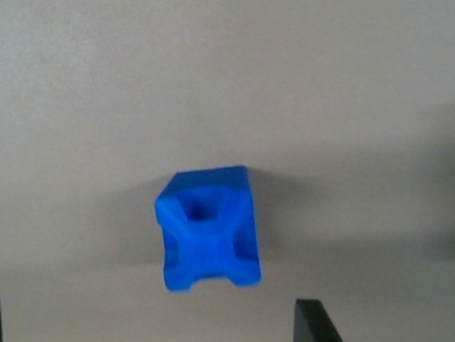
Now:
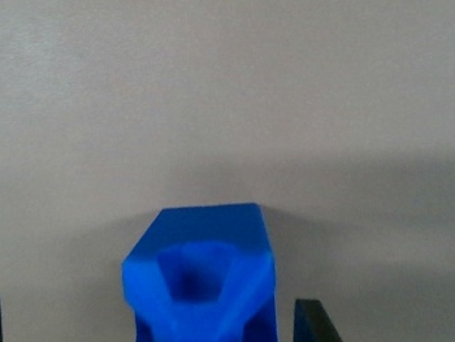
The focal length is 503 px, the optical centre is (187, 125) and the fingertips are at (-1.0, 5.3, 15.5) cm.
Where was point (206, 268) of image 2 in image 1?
[208, 201]
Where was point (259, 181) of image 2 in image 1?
[246, 149]
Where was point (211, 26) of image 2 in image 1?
[206, 38]
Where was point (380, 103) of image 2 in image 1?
[331, 88]
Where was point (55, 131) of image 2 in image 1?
[94, 120]
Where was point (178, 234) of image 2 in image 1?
[189, 184]
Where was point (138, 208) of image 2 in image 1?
[157, 173]
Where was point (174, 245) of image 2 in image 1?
[188, 189]
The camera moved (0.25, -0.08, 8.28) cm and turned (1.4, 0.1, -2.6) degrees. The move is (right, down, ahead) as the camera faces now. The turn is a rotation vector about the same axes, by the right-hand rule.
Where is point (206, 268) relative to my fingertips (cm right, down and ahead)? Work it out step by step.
Same point in image 1: (208, 201)
Lens distortion: small
Corrected for the turn = (208, 201) rotated by (-1.4, -0.1, 2.6) degrees = (203, 214)
Disparity in y = 214 - 268 = -54 px
Pixels from centre = 214 - 125 = 89 px
Depth = (focal length × move down - pixels from centre × move ahead) / disparity = (503 × (-0.08) - 89 × 8.28) / (-54) = (-40.24 - 736.92) / (-54) = -777.16 / (-54) = 14.4 cm
Right of the camera = (x - centre x) × depth / focal length = (206 - 187) × 14.4 / 503 = 0.5 cm
Down from the camera = (y - centre y) × depth / focal length = (268 - 125) × 14.4 / 503 = 4.1 cm
From the fingertips = (right, down, depth) - fingertips = (0.5, 4.1, 14.4) - (-1.0, 5.3, 15.5) = (1.5, -1.2, -1.1) cm
Is that point where the fingertips would close? maybe
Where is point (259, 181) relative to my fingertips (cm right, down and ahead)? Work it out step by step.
Same point in image 1: (246, 149)
Lens distortion: small
Corrected for the turn = (246, 149) rotated by (-1.4, -0.1, 2.6) degrees = (244, 164)
Disparity in y = 164 - 181 = -17 px
Pixels from centre = 164 - 125 = 39 px
Depth = (focal length × move down - pixels from centre × move ahead) / disparity = (503 × (-0.08) - 39 × 8.28) / (-17) = (-40.24 - 322.92) / (-17) = -363.16 / (-17) = 21.4 cm
Right of the camera = (x - centre x) × depth / focal length = (259 - 187) × 21.4 / 503 = 3.1 cm
Down from the camera = (y - centre y) × depth / focal length = (181 - 125) × 21.4 / 503 = 2.4 cm
From the fingertips = (right, down, depth) - fingertips = (3.1, 2.4, 21.4) - (-1.0, 5.3, 15.5) = (4.1, -2.9, 5.9) cm
Is that point where the fingertips would close? no
